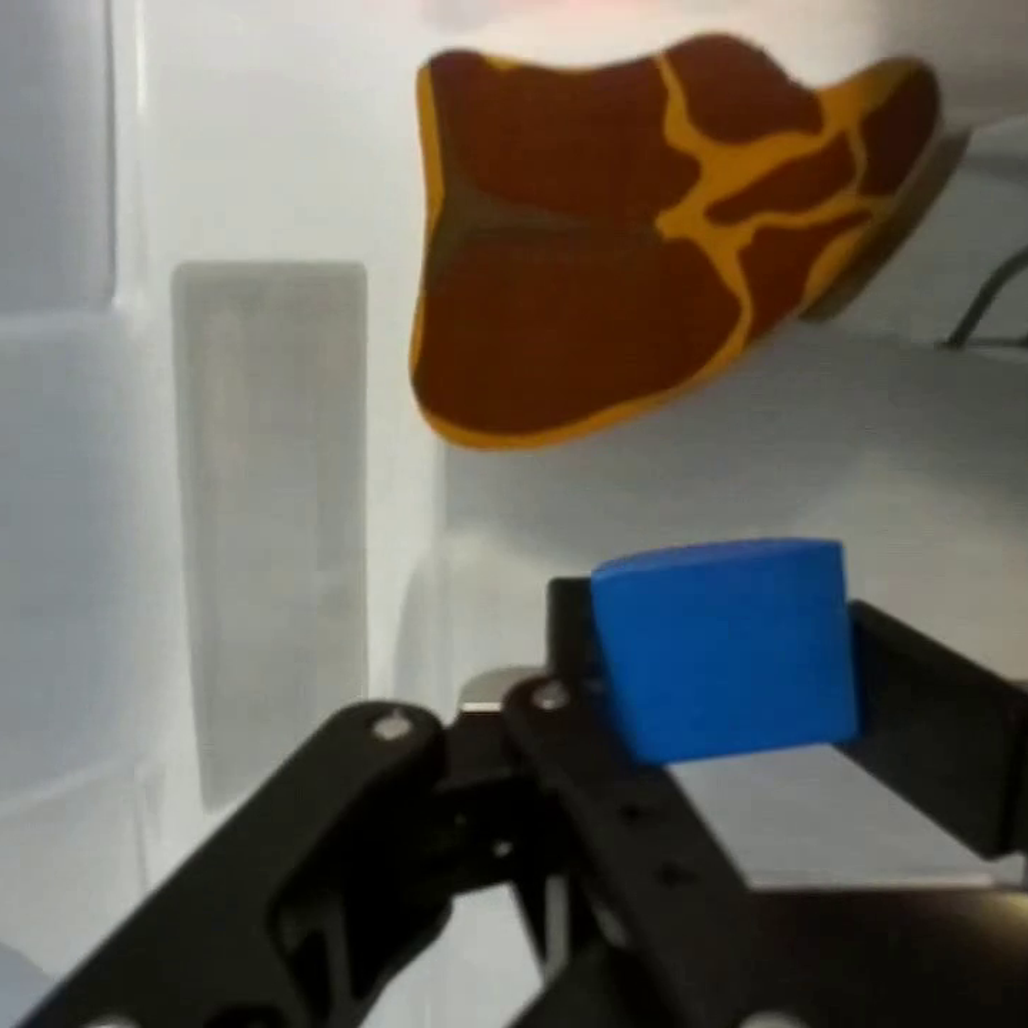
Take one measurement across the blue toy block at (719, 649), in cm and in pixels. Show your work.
Real span ~ 3.4 cm
Endpoints: (601, 664), (851, 633)
Span in pixels = sqrt((851 - 601)**2 + (664 - 633)**2) = 252 px
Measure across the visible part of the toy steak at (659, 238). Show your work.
Real span ~ 7.3 cm
Endpoints: (424, 252), (881, 225)
Span in pixels = sqrt((881 - 424)**2 + (252 - 225)**2) = 458 px
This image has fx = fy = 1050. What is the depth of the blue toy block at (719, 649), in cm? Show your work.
Distance from the camera = focal length * real span / span in pixels = 1050 * 3.4 / 252 = 14.2 cm
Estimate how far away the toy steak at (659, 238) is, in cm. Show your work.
Distance from the camera = focal length * real span / span in pixels = 1050 * 7.3 / 458 = 16.7 cm
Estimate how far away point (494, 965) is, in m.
0.252
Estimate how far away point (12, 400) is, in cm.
26.1
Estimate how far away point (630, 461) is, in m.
0.199
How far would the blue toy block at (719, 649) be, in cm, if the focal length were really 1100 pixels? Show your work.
Distance from the camera = focal length * real span / span in pixels = 1100 * 3.4 / 252 = 14.8 cm
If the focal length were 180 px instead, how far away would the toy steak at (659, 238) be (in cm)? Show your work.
Distance from the camera = focal length * real span / span in pixels = 180 * 7.3 / 458 = 2.9 cm
